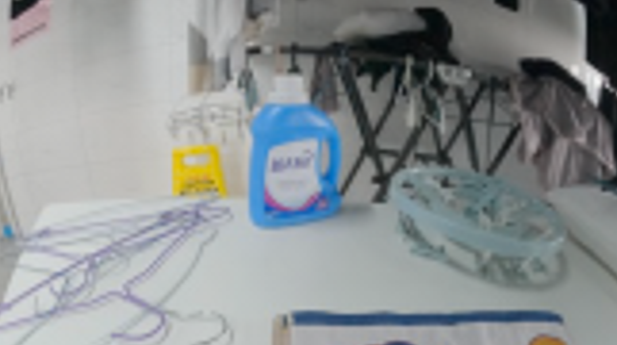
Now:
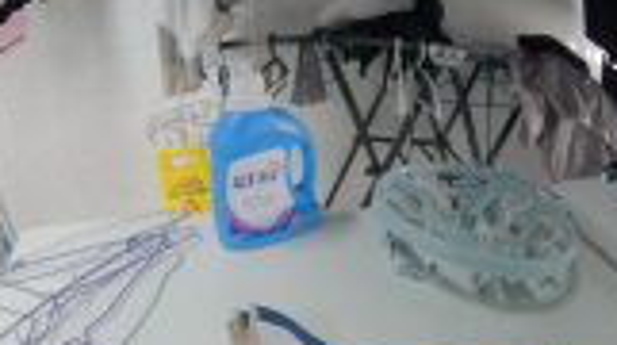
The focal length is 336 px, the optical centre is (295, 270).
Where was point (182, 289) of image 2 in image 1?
[219, 255]
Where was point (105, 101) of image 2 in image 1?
[122, 97]
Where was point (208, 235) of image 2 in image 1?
[239, 215]
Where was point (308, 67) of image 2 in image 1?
[323, 78]
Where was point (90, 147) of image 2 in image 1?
[102, 141]
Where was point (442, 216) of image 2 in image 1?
[449, 208]
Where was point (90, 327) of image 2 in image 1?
[129, 283]
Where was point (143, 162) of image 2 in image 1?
[154, 160]
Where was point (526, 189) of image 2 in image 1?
[522, 193]
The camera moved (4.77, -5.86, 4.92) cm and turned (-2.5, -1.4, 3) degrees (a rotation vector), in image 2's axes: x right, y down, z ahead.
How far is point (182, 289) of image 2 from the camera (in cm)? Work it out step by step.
Same point in image 1: (219, 255)
Lens distortion: small
With the camera's turn undone = (219, 255) rotated by (2.5, 1.4, -3) degrees = (226, 244)
Disparity in y = 244 - 289 = -45 px
Pixels from centre = 244 - 270 = -26 px
Depth = (focal length · move down - pixels from centre · move ahead) / disparity = (336 · (-5.86) - (-26) · 4.92) / (-45) = (-1968.96 - (-127.92)) / (-45) = -1841.04 / (-45) = 40.9 cm
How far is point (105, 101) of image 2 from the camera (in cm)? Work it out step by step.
Same point in image 1: (122, 97)
Lens distortion: too large to triangulate
Estimated depth ≈ 131.9 cm
